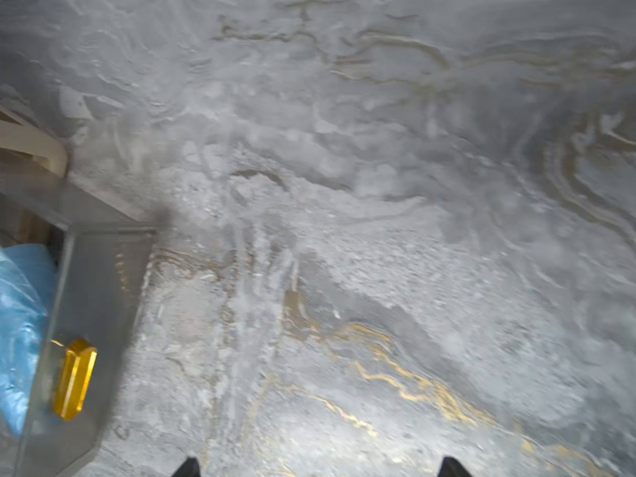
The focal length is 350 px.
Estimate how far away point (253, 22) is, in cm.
20.6
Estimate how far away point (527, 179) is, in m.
0.170
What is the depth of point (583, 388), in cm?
17.1
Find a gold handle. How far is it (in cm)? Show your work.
Position in the image: (79, 358)
Edges: (63, 419), (85, 340)
Apparent size = sqrt((85 - 63)^2 + (419 - 340)^2) = 82 px
Real size: about 4.9 cm
Distance = focal length * real size / apparent size = 350 * 4.9 / 82 = 20.9 cm
